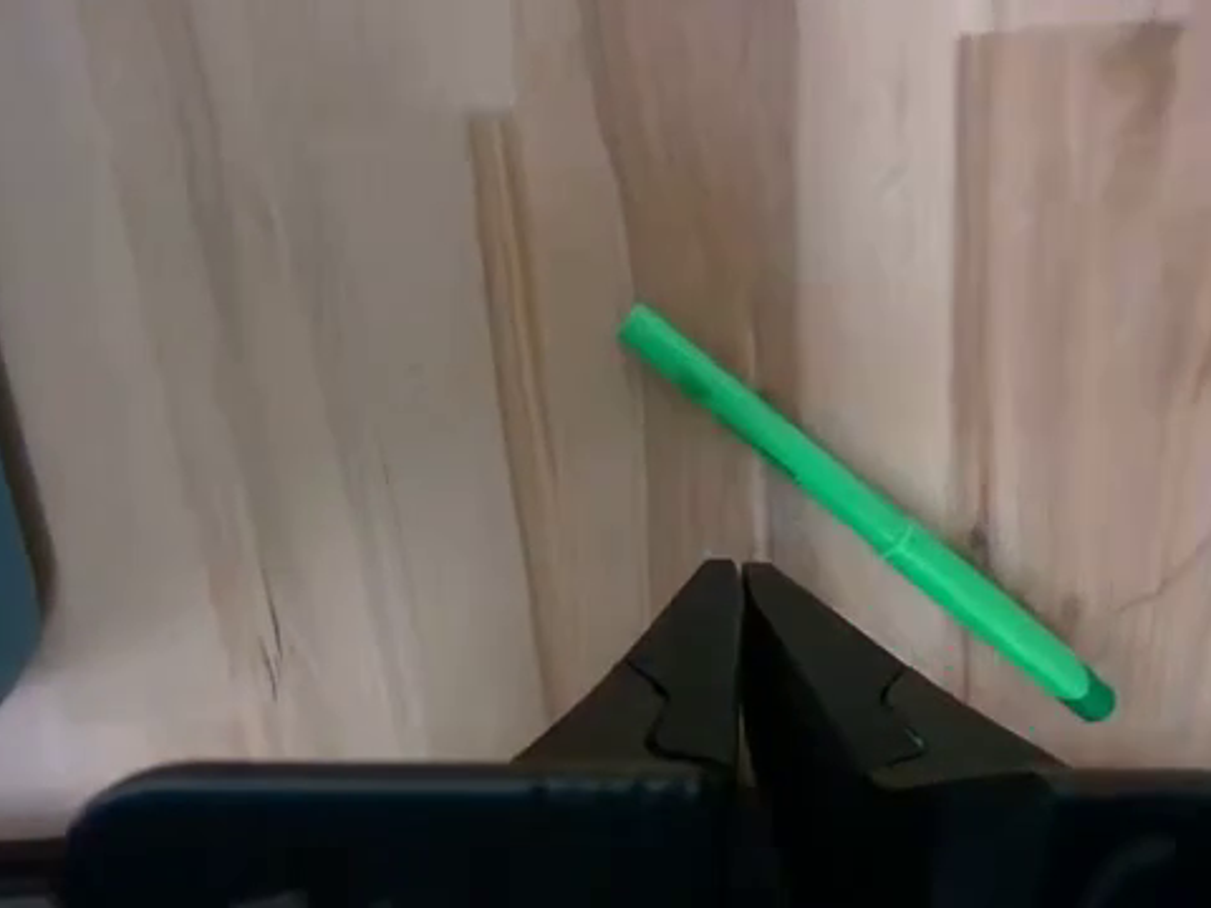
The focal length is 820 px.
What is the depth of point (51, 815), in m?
0.22
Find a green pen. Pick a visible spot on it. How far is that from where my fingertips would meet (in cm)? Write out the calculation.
Where the fingertips would meet: pixel (752, 603), depth: about 11.0 cm
Green pen: pixel (942, 576), depth: about 18.1 cm
Ahead = object depth - fingertip depth = 18.1 - 11.0 = 7.1 cm
Right of the fingertips: about 4.9 cm
Down from the fingertips: about 0.7 cm
Distance = sqrt(ahead^2 + right^2 + down^2) = sqrt(7.1^2 + 4.9^2 + 0.7^2) = 8.7 cm
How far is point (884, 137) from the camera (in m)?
0.17
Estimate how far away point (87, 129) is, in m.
0.17
